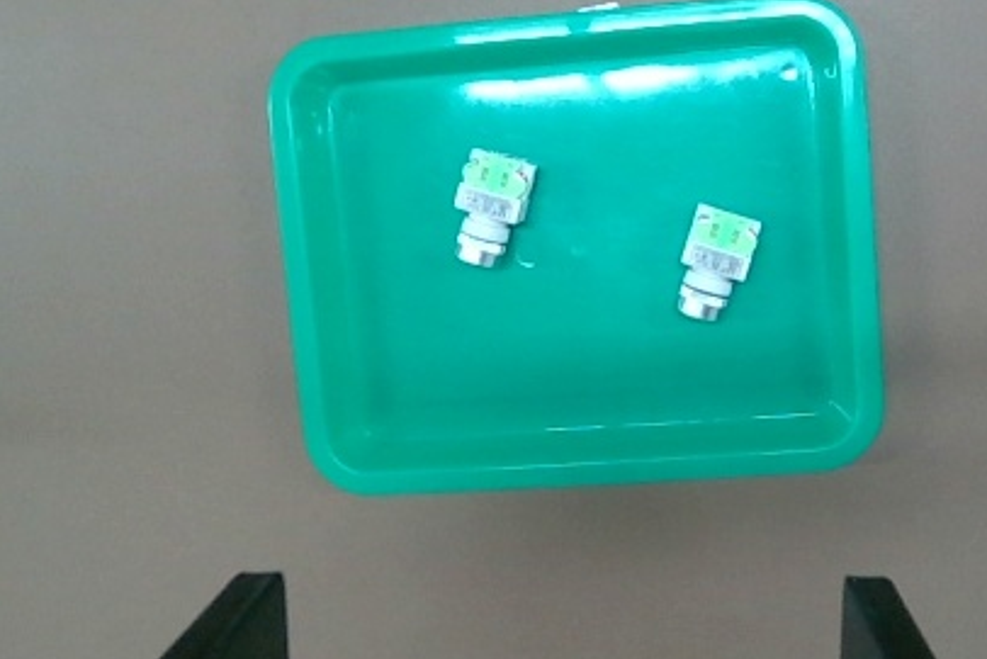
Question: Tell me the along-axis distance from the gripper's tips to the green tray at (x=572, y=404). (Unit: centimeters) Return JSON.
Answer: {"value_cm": 39}

